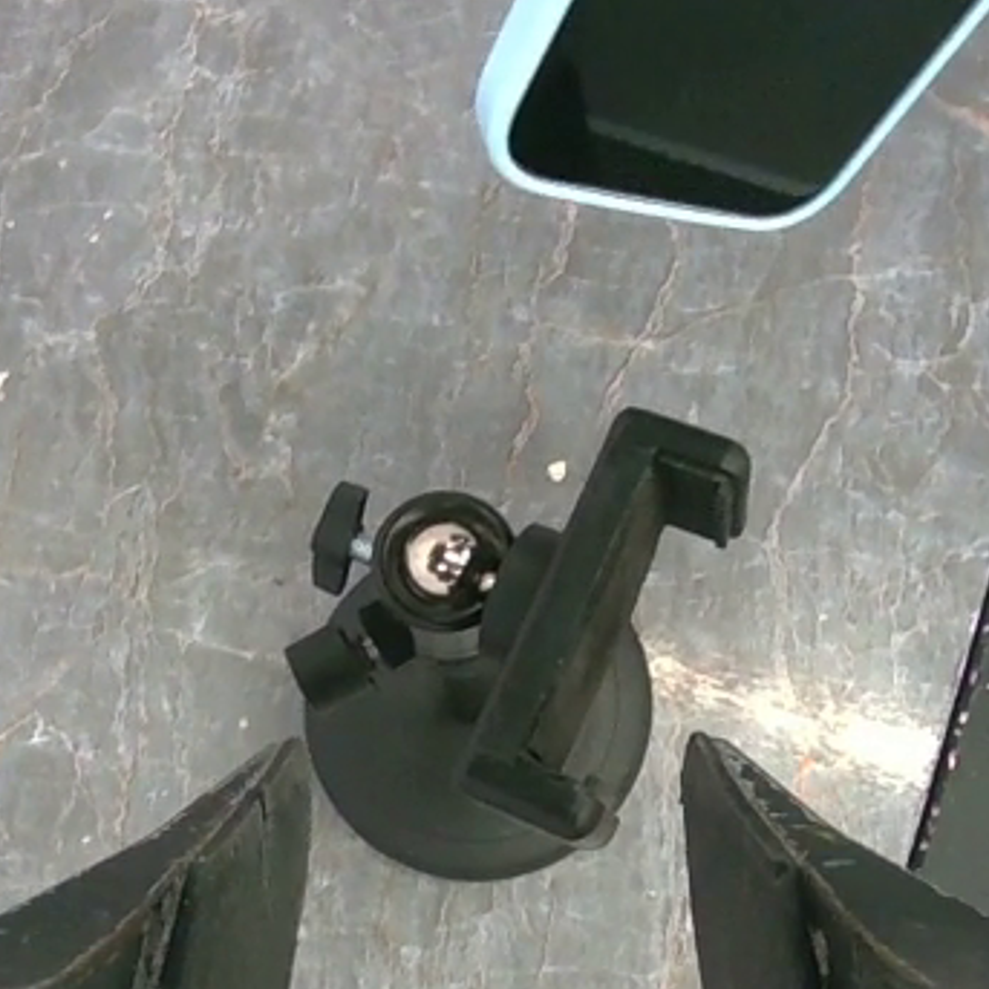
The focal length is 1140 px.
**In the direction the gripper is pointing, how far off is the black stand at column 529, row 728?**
Estimated 2.2 centimetres.

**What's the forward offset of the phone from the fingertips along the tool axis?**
That'd be 10.4 centimetres.

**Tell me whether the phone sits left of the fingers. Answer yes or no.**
No

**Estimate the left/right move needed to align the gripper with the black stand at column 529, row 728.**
Probably 0.5 centimetres right.

